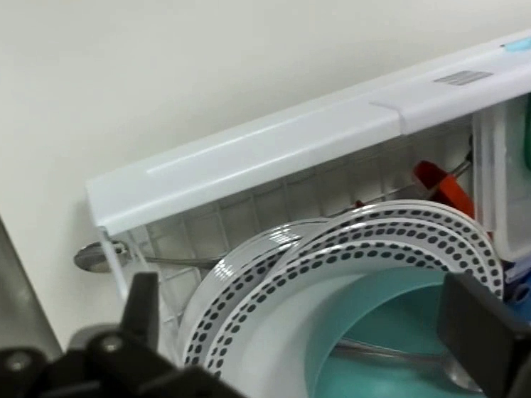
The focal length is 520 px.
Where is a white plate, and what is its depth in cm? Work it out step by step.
Pixel: (241, 271)
Edges: (177, 347), (289, 222)
Apparent size = sqrt((289 - 177)^2 + (347 - 222)^2) = 168 px
Actual size ≈ 15.5 cm
Distance = focal length * actual size / apparent size = 520 * 15.5 / 168 = 48.0 cm
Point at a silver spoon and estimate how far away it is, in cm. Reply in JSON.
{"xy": [89, 260], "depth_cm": 44.8}
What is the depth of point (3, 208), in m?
0.426
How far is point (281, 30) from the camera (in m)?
0.438
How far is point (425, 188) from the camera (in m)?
0.501
